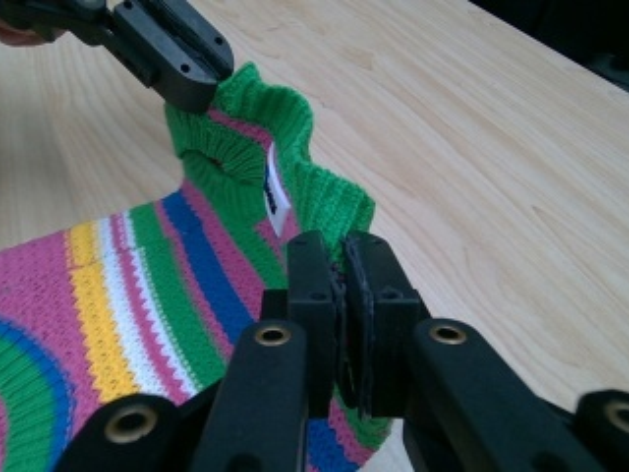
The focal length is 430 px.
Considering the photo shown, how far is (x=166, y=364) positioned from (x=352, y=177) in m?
0.156

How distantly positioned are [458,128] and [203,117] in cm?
20.1

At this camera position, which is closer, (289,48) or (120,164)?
(120,164)

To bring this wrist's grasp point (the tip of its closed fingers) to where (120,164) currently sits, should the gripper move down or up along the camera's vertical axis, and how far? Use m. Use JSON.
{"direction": "up", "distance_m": 0.050}

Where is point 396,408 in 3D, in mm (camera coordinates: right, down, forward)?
(15, 32, 80)

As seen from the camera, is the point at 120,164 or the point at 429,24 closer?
the point at 120,164

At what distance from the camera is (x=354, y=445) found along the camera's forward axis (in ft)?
0.508

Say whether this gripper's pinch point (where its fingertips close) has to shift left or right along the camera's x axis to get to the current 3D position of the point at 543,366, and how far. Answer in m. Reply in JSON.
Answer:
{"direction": "right", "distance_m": 0.100}

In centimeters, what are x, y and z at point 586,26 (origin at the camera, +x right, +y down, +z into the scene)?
(92.5, -71.2, 147.3)

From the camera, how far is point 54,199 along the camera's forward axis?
0.234 m

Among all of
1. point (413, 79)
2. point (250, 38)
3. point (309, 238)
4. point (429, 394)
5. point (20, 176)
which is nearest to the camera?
point (429, 394)

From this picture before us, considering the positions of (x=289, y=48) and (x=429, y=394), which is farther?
(x=289, y=48)

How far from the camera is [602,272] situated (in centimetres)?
23.8

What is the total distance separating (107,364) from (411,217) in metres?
0.175

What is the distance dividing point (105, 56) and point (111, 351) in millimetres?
262

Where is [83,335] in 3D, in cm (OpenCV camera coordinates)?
(-9.9, 4.2, 17.9)

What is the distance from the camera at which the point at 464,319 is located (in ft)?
0.691

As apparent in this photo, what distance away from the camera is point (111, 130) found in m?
0.276

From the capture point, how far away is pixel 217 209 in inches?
8.55

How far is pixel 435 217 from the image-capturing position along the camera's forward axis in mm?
253

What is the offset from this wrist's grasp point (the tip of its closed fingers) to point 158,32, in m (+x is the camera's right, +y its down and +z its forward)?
(-0.061, -0.080, 0.039)

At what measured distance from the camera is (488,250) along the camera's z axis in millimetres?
240

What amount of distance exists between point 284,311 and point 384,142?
0.754ft

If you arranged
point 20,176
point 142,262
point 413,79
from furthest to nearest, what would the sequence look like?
point 413,79
point 20,176
point 142,262

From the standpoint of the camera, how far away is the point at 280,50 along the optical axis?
0.365m

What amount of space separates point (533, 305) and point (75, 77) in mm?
341

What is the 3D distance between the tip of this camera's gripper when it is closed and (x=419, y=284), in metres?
0.121
